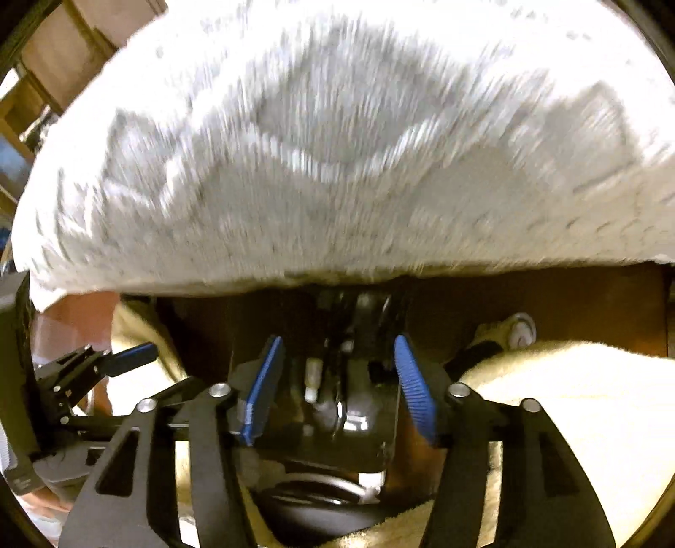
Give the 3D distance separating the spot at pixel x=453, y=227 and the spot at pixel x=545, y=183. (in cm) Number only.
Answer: 4.4
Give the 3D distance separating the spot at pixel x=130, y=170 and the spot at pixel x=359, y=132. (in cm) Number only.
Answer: 10.2
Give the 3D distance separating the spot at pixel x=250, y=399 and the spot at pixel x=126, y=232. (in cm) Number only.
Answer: 13.0
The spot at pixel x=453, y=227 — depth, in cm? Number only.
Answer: 9.8
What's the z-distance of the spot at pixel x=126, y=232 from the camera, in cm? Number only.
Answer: 11.9
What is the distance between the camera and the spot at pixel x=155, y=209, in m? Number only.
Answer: 0.103
